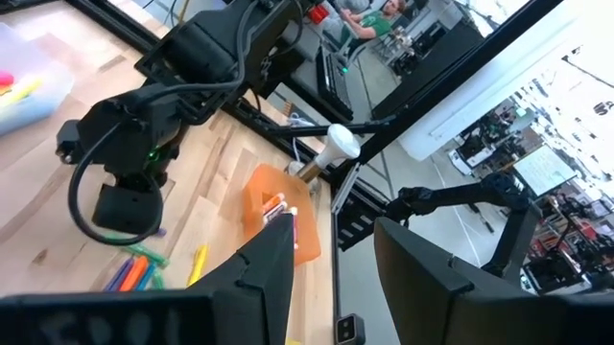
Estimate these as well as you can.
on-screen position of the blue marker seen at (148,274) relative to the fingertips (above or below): below
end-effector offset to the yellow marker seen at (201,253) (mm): 177 to the left, 220 down, 311 forward
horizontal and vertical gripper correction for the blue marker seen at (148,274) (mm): 225 to the left, 207 down
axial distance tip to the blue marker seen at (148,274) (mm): 242
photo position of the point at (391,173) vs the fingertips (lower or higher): higher
